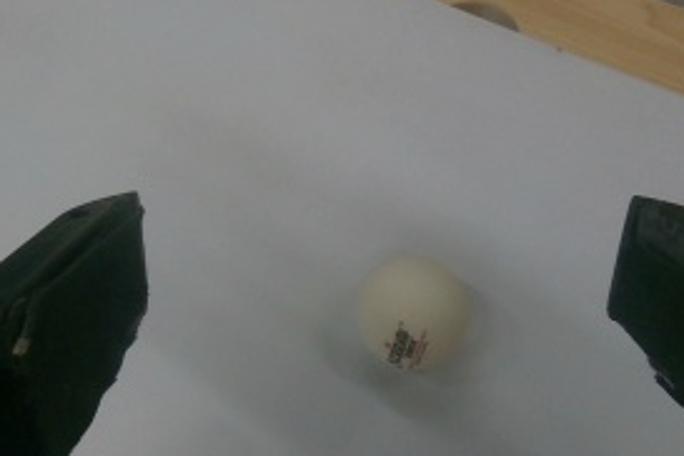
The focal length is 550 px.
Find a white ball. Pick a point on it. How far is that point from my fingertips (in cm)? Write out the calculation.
Where the fingertips would meet: at (364, 234), depth ≈ 11.2 cm
White ball: at (414, 311), depth ≈ 17.7 cm
Forward = object depth - fingertip depth = 17.7 - 11.2 = 6.5 cm
Right of the fingertips ≈ 2.1 cm
Down from the fingertips ≈ 3.0 cm
Total distance = √(forward² + right² + down²) = √(6.5² + 2.1² + 3.0²) = 7.5 cm
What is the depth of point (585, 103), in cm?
27.1
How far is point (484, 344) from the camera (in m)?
0.21
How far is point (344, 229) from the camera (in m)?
0.23
